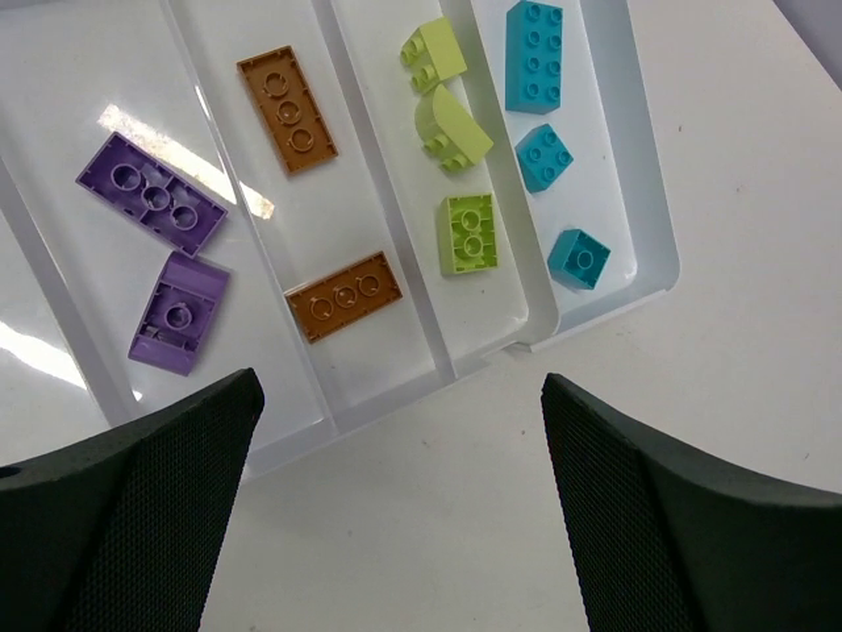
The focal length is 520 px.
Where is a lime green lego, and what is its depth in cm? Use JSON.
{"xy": [430, 53], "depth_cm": 29.2}
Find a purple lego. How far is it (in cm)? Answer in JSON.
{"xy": [121, 174], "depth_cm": 25.5}
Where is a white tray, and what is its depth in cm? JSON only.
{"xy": [145, 69], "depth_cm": 27.1}
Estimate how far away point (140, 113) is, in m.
0.272
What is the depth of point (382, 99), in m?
0.316
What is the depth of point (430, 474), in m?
0.359
